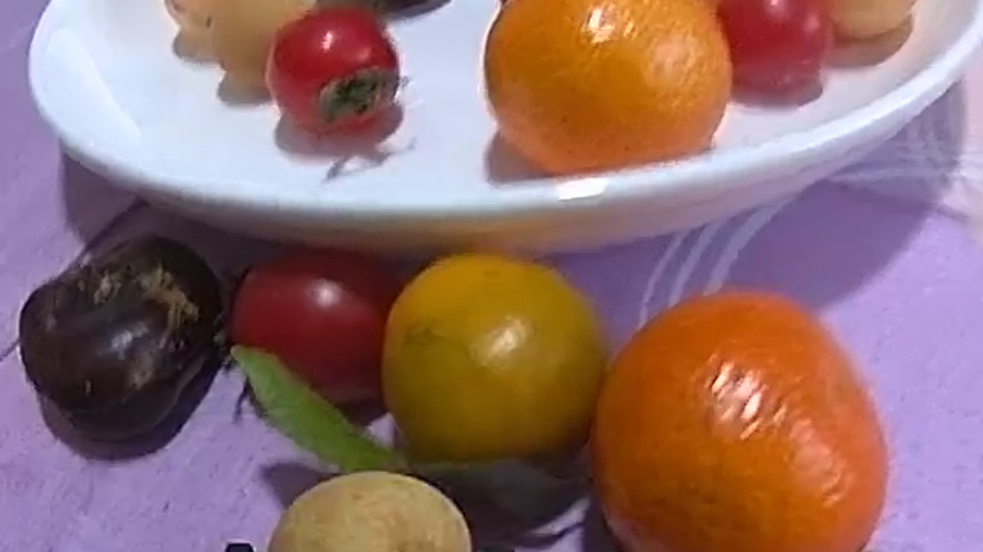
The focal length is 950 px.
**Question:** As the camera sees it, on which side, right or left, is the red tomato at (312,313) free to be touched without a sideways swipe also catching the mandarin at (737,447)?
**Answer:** left

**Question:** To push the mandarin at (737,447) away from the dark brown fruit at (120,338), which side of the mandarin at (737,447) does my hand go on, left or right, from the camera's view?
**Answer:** left

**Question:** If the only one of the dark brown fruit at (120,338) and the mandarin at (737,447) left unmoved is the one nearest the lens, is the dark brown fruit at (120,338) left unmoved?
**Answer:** no

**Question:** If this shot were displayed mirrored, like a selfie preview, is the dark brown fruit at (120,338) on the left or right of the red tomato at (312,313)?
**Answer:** right

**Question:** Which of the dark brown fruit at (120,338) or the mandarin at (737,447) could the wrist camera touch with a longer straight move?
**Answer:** the dark brown fruit

